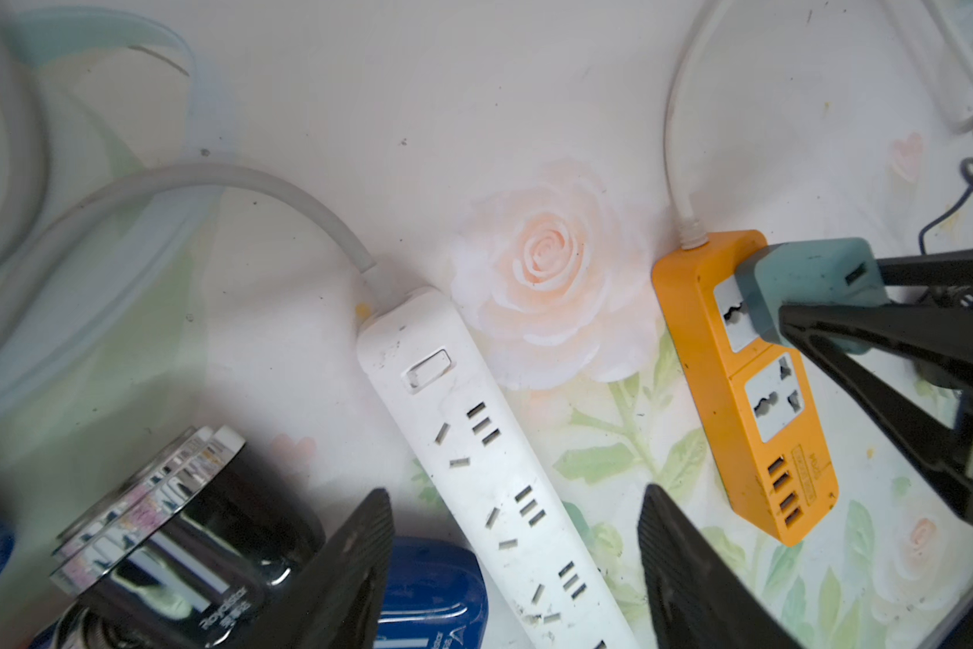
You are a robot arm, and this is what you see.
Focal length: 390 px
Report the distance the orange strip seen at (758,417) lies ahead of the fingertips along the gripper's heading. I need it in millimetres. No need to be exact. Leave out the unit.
91
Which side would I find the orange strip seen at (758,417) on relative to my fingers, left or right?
right
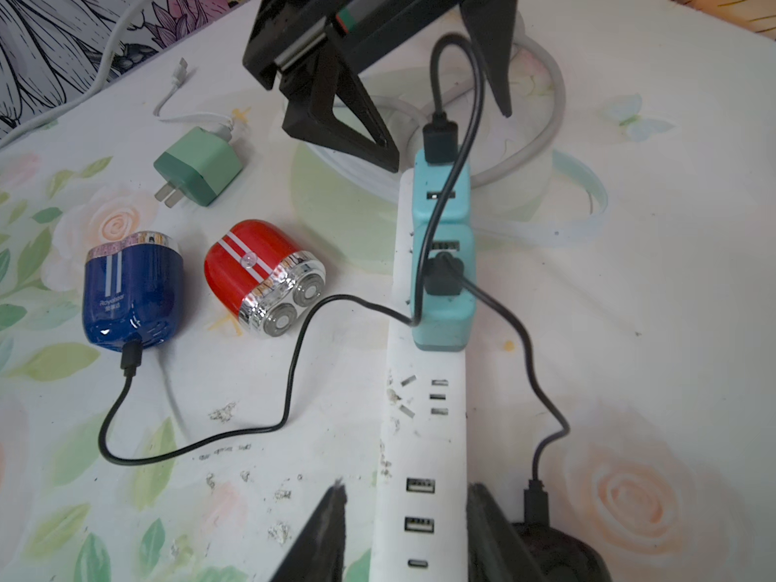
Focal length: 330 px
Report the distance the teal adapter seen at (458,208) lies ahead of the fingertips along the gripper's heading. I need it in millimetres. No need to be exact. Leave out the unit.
81
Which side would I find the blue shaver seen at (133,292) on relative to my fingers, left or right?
left
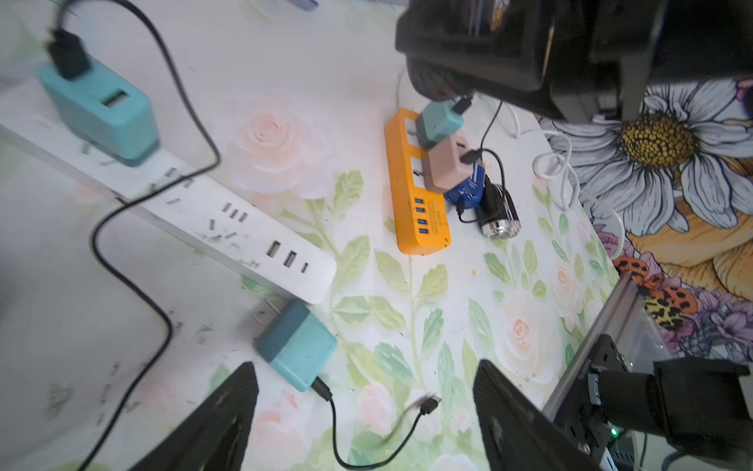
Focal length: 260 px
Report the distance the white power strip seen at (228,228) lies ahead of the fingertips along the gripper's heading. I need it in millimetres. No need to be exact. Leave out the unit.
107
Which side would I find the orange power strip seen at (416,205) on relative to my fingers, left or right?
right
